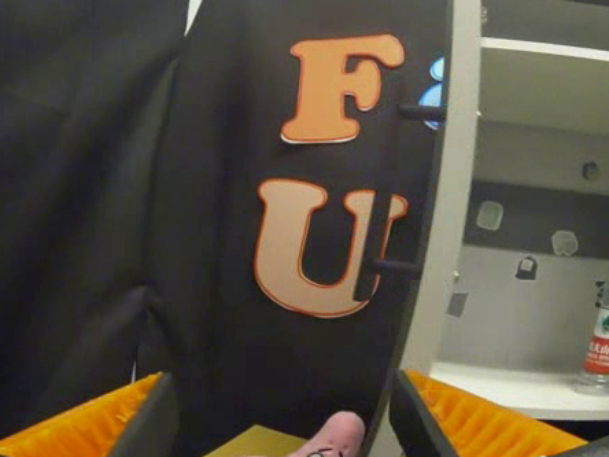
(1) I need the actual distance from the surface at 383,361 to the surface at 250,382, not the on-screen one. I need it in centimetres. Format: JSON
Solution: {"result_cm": 31.5}
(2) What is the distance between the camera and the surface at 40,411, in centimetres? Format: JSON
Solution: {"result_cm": 67.6}
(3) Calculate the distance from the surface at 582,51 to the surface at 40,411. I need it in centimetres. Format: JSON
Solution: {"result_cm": 109.0}
